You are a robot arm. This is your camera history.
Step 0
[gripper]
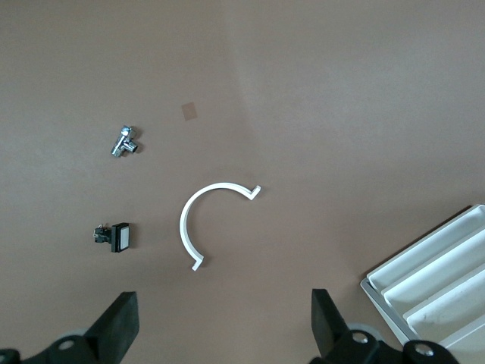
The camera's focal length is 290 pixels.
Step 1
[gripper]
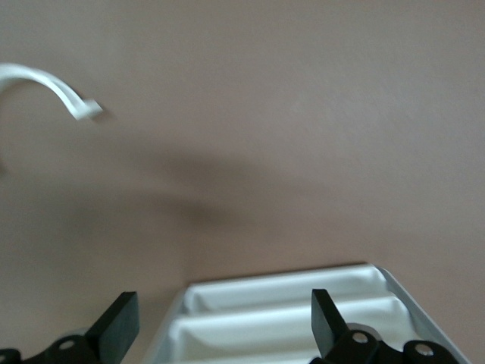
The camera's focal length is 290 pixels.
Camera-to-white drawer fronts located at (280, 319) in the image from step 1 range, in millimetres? Roughly 326 mm
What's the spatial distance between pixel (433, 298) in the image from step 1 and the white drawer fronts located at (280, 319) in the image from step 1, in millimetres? Roughly 231 mm
